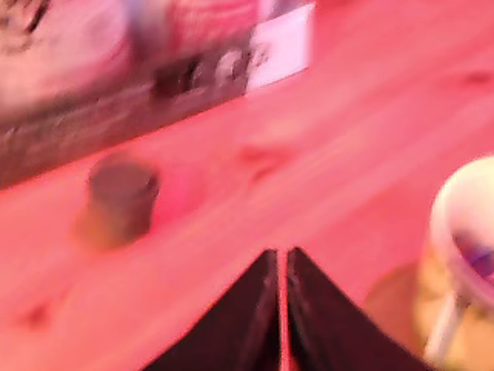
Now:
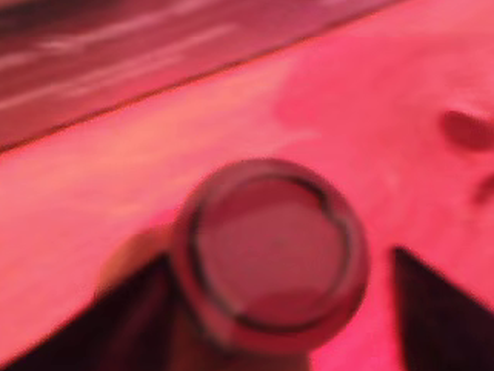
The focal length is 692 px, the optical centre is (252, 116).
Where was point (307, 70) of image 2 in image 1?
[176, 134]
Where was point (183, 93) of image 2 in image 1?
[116, 148]
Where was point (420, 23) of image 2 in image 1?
[237, 109]
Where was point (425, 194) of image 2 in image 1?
[227, 179]
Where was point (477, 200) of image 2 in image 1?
[253, 180]
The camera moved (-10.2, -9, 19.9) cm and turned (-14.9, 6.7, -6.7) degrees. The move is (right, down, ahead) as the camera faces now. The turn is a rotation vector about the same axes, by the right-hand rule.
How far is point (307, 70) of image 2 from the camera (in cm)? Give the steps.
Match in image 1: (176, 134)
Lens distortion: small
With the camera's turn undone = (176, 134) rotated by (14.9, -6.7, 6.7) degrees = (98, -65)
Shift in x = 98 - 307 = -209 px
Pixels from centre = 98 - 252 = -154 px
Depth = (focal length * move right - pixels from centre * move ahead) / shift = (692 * (-10.2) - (-154) * 19.9) / (-209) = (-7058.4 - (-3064.6)) / (-209) = -3993.8 / (-209) = 19.1 cm
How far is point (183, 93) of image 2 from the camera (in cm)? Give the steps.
Match in image 1: (116, 148)
Lens distortion: small
With the camera's turn undone = (116, 148) rotated by (14.9, -6.7, 6.7) degrees = (33, -58)
Shift in y = -58 - 93 = -151 px
Pixels from centre = -58 - 116 = -174 px
Depth = (focal length * move down - pixels from centre * move ahead) / shift = (692 * (-9) - (-174) * 19.9) / (-151) = (-6228 - (-3462.6)) / (-151) = -2765.4 / (-151) = 18.3 cm
